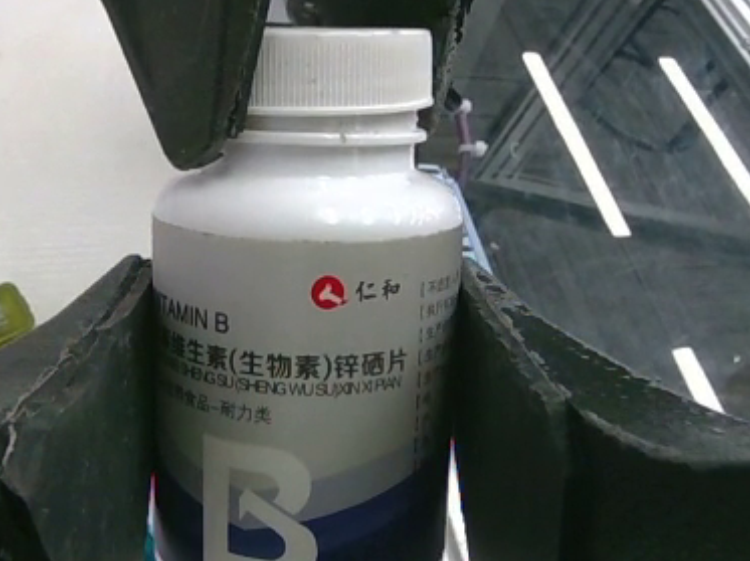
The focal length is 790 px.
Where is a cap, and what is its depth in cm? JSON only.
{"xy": [322, 71], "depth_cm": 10.6}
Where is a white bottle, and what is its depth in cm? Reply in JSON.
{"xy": [304, 252], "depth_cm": 10.5}
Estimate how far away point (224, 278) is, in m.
0.109
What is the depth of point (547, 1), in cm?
71.3
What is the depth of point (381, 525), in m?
0.116
